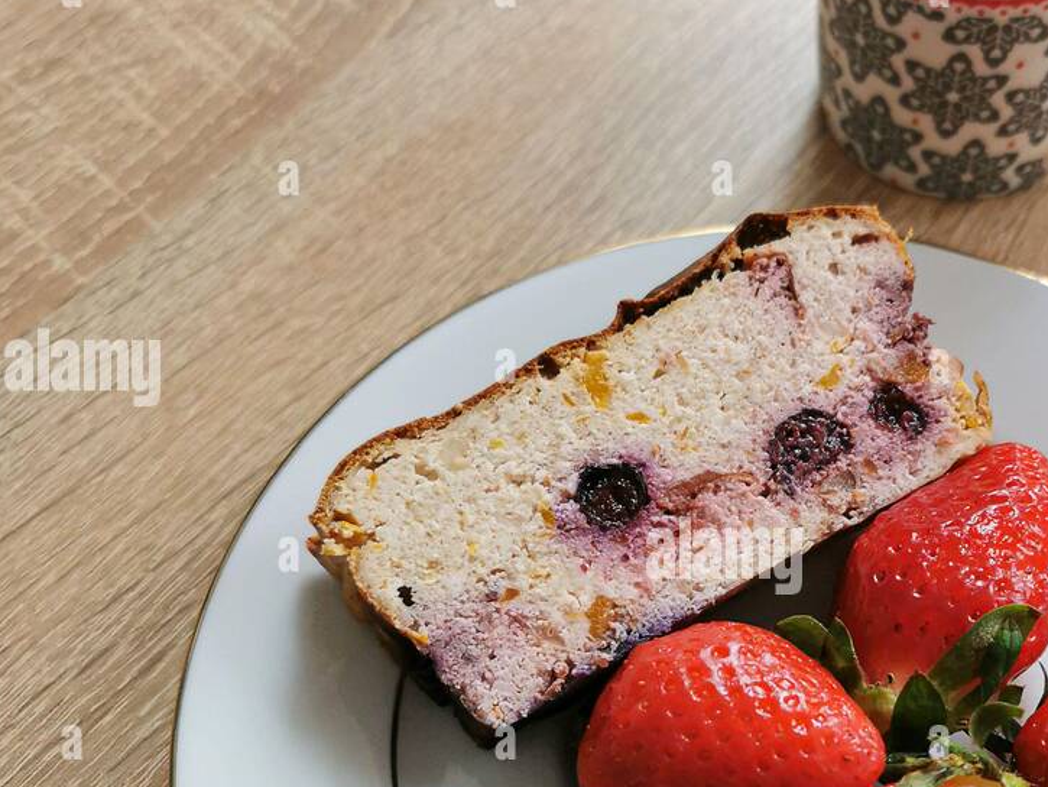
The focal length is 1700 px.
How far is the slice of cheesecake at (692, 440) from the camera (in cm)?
29.1
